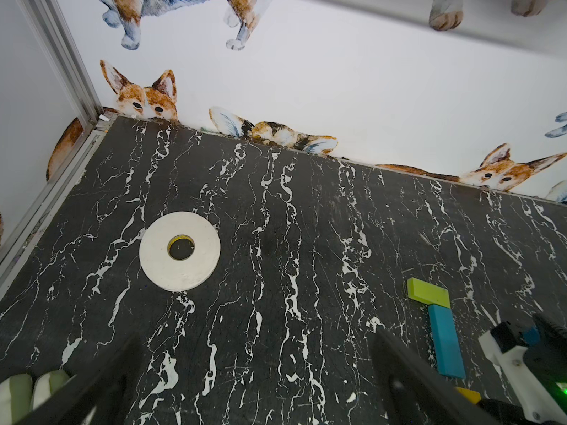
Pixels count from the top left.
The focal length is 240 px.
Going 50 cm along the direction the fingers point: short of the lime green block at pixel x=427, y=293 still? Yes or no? no
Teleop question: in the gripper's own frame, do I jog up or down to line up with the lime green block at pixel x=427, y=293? down
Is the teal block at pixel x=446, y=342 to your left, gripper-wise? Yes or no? no
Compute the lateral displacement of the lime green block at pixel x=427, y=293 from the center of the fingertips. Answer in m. right by 0.274 m
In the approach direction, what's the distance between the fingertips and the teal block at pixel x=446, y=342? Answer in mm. 163 mm
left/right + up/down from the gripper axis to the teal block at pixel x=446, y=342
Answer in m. right by 0.274 m, down by 0.231 m
